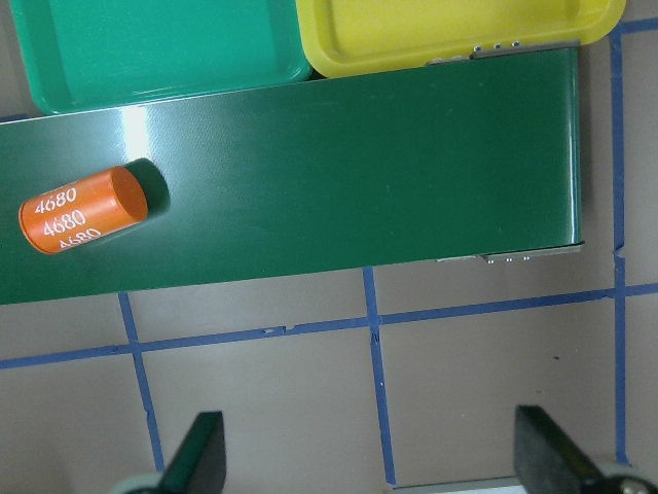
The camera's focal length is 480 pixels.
### How far does the camera sit from pixel (608,254)?
17.9in

### closest to cam between pixel (539,422) and pixel (636,382)?
Pixel (539,422)

### Give me the depth of pixel (111,423).
20.3in

### How far does pixel (99,374) lie from the point of view of this shot?
19.8in

